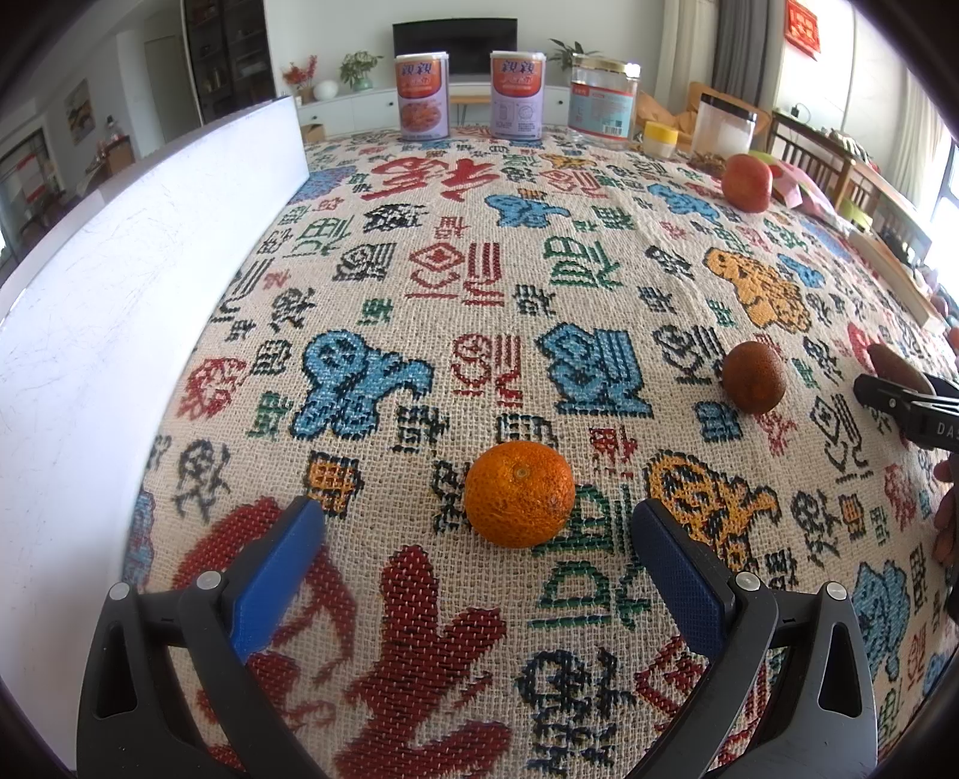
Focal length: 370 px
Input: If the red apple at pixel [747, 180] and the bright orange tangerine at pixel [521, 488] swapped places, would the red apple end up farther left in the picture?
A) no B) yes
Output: B
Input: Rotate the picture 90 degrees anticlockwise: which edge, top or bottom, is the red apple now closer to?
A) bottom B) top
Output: B
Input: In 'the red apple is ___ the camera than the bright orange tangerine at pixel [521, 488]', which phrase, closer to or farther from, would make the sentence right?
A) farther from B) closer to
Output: A
